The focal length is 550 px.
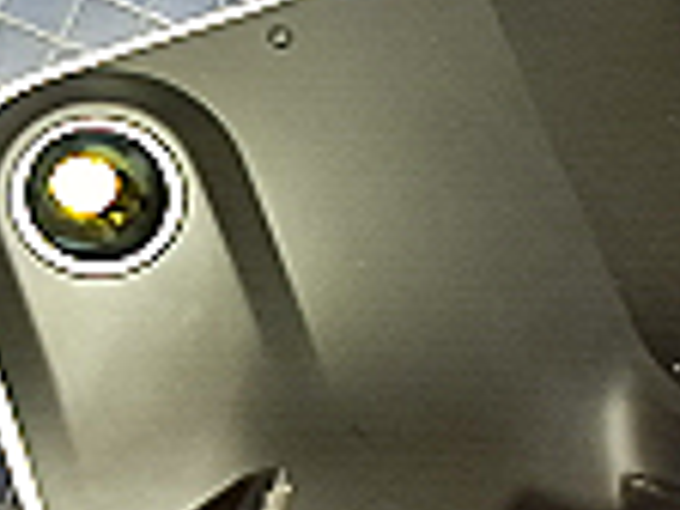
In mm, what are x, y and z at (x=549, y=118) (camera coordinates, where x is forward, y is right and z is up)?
(271, 103, 67)

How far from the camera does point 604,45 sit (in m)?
0.287

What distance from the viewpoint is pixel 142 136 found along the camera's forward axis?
0.183m

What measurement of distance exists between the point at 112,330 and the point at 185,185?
5.4 cm

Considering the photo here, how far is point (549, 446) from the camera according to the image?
195 millimetres

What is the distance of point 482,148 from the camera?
0.716 ft

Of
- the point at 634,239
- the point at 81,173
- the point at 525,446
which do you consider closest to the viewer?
the point at 81,173

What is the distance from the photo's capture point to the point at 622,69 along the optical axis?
283 millimetres

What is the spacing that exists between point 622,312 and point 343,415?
0.117m

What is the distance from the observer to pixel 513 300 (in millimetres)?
206

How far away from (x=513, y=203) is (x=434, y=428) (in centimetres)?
9.2

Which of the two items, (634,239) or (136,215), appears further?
(634,239)

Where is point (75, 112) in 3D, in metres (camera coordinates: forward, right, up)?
(0.184, -0.088, 0.048)

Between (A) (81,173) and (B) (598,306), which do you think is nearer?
(A) (81,173)

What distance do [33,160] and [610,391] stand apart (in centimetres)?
21.7

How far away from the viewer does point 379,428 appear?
0.189 meters

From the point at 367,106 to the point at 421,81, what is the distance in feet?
0.083

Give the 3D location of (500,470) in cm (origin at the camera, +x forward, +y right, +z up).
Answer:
(19.1, 5.8, -7.8)

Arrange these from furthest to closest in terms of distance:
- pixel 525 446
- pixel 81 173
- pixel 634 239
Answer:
pixel 634 239 → pixel 525 446 → pixel 81 173

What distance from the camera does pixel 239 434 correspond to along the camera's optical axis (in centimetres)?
18.0

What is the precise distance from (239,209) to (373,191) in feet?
0.166

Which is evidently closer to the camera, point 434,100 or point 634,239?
point 434,100

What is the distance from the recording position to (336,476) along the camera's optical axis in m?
0.183
